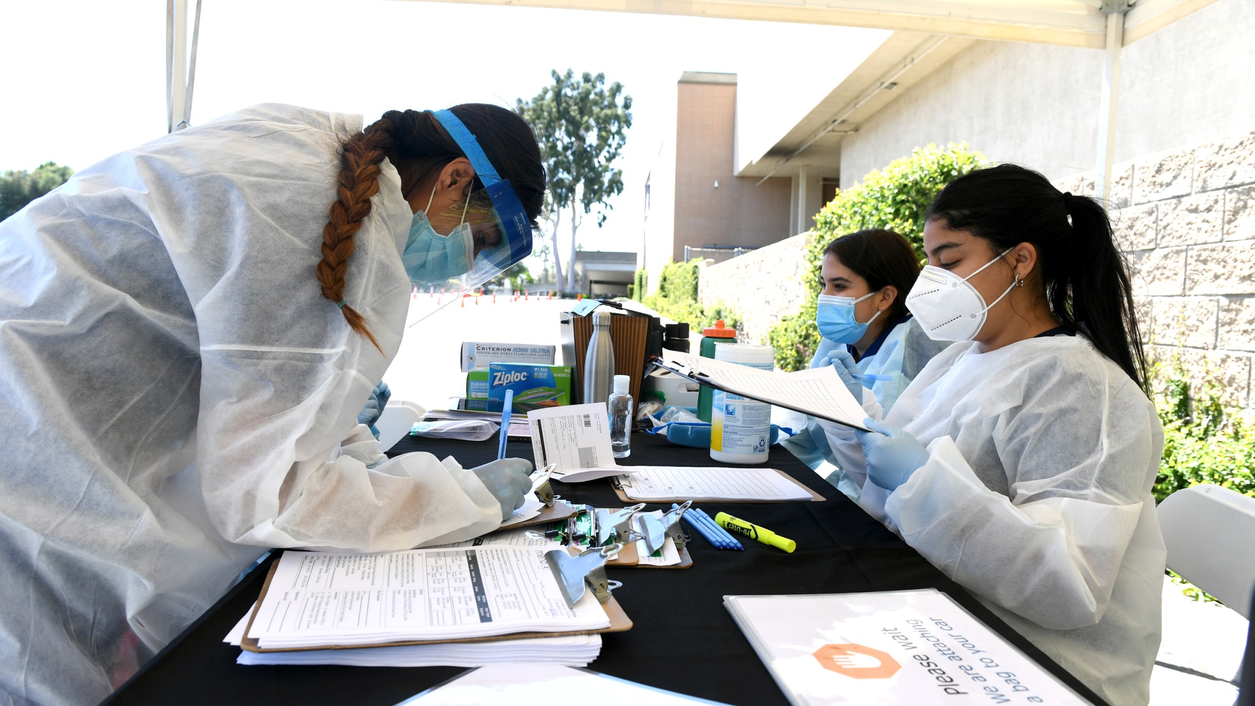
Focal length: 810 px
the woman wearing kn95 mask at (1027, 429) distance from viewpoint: 0.955 m
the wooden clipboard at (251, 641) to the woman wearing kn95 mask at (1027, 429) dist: 0.834 m
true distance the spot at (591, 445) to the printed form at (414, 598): 0.465 m
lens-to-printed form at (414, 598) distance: 0.651 m
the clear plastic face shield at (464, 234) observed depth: 1.018 m
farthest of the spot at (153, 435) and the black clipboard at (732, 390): The black clipboard at (732, 390)
